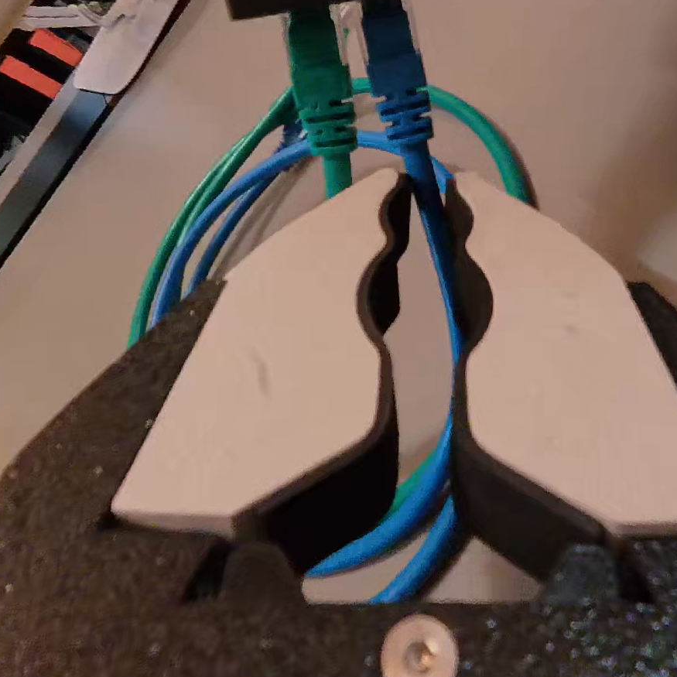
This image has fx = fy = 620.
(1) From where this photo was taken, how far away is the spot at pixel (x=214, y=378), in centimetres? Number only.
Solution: 8.4
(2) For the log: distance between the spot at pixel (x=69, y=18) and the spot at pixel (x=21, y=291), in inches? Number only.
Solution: 9.5
